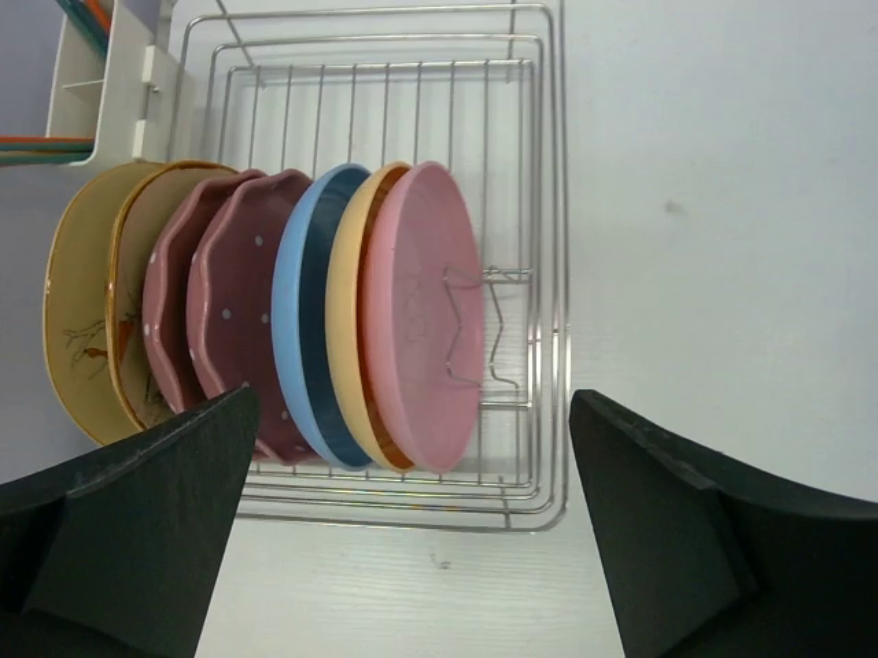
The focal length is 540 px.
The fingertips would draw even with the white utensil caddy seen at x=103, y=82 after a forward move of 28.4 cm.
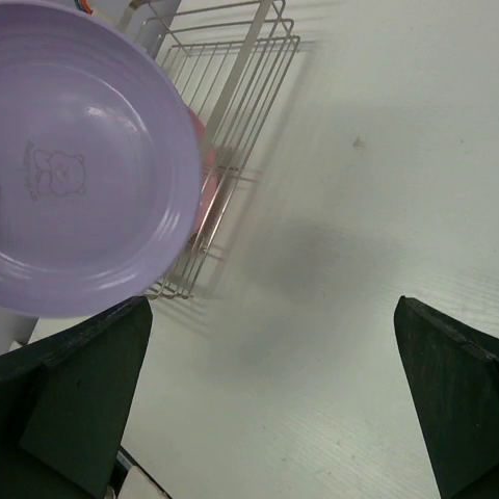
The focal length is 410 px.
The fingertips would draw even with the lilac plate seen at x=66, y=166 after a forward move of 13.5 cm.
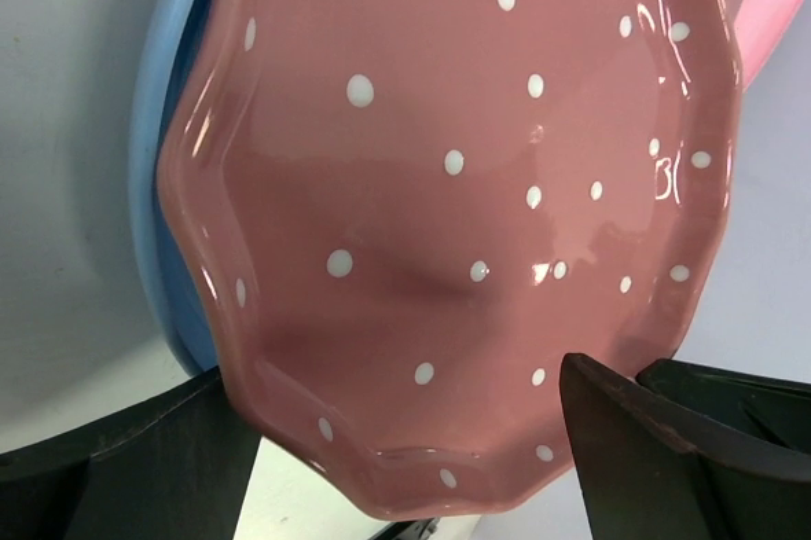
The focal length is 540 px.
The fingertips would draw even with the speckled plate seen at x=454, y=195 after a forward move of 3.1 cm.
